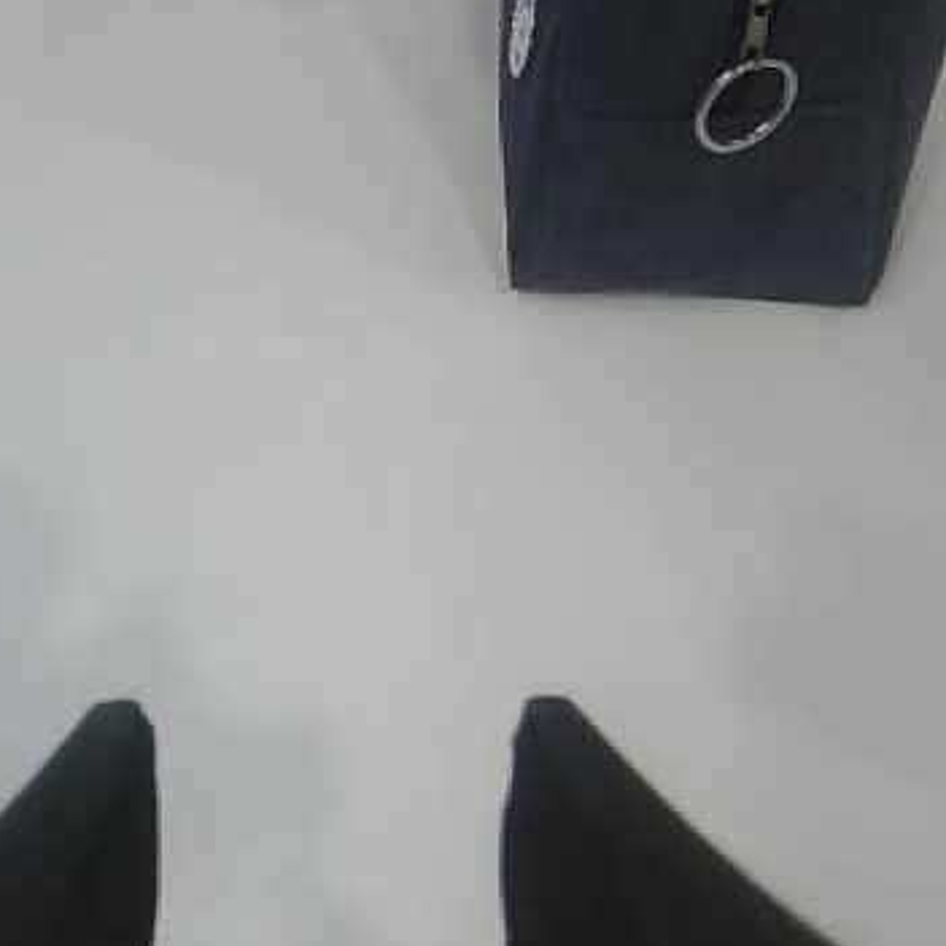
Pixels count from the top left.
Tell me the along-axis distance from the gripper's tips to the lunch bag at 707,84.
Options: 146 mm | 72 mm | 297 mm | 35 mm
297 mm
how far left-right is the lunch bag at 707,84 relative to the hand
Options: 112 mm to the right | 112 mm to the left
112 mm to the right
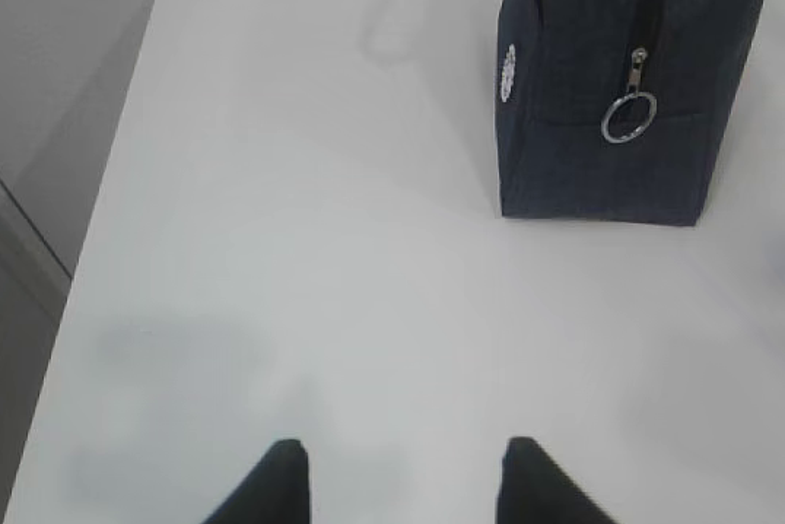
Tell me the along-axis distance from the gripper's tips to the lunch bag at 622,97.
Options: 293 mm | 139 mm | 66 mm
293 mm
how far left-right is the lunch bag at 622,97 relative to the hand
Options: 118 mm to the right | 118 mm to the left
118 mm to the right
